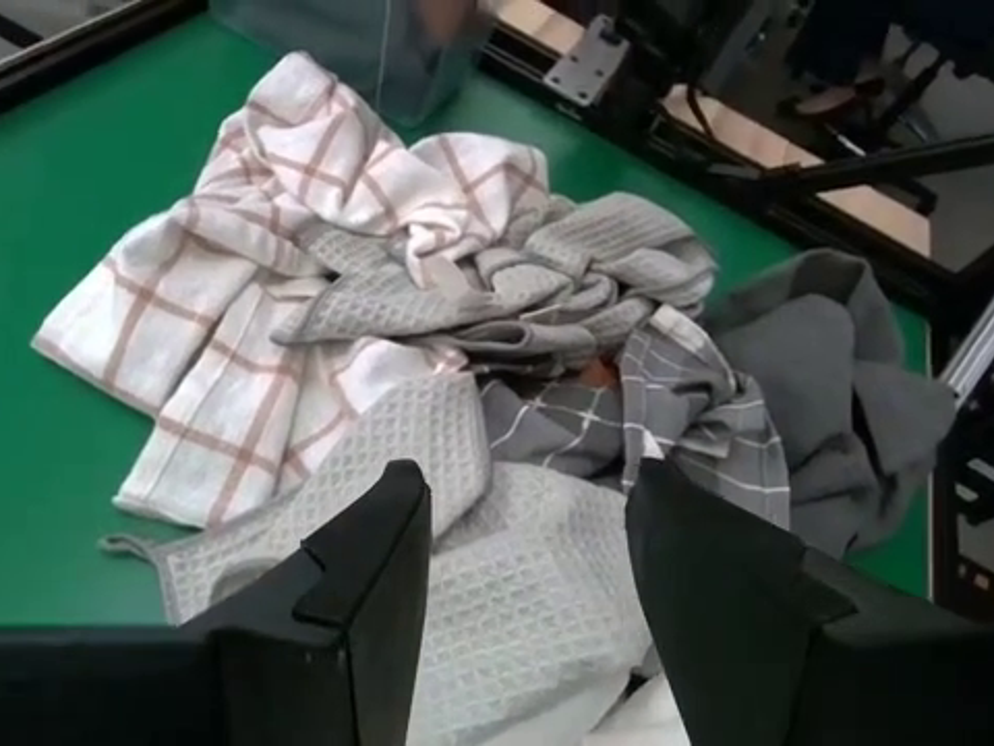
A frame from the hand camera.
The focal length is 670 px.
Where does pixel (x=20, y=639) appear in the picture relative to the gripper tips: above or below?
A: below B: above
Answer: A
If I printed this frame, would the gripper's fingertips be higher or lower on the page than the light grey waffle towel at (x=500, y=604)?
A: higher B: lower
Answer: A
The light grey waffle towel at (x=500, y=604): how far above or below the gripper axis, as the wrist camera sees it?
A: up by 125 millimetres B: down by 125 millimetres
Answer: B
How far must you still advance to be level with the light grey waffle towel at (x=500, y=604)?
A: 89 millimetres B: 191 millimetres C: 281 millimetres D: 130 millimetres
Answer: D
